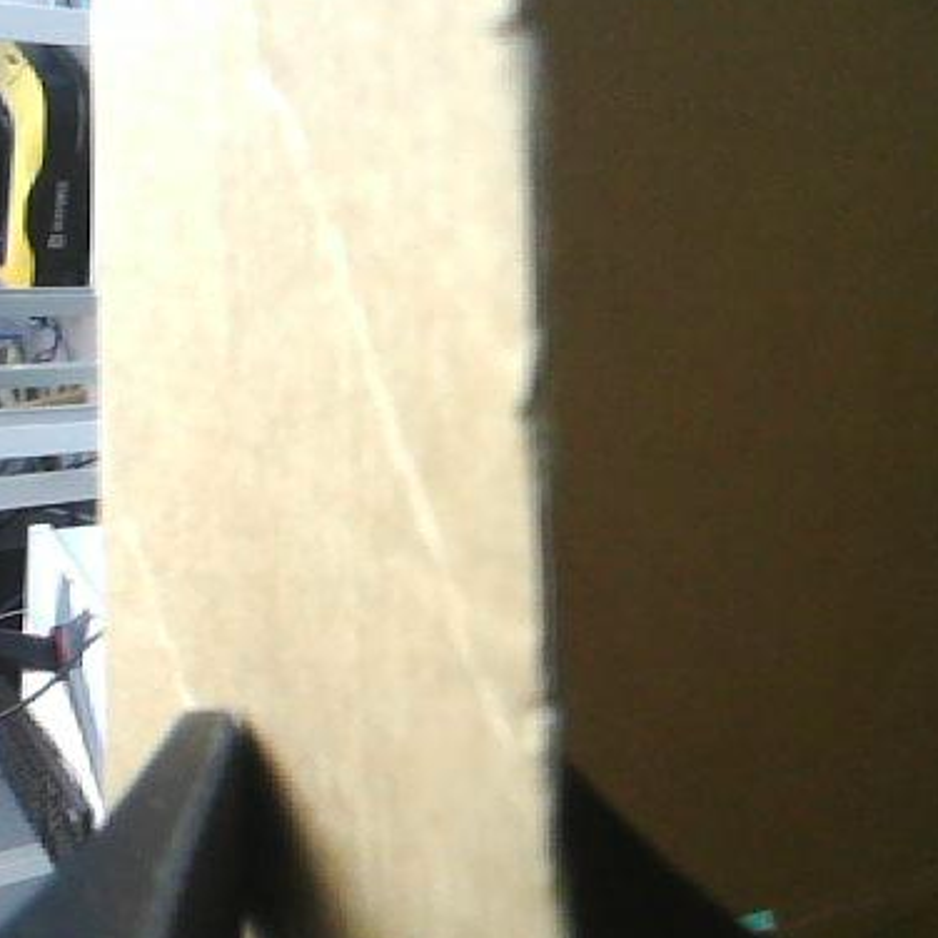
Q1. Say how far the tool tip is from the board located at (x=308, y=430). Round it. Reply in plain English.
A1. My estimate: 2 inches.

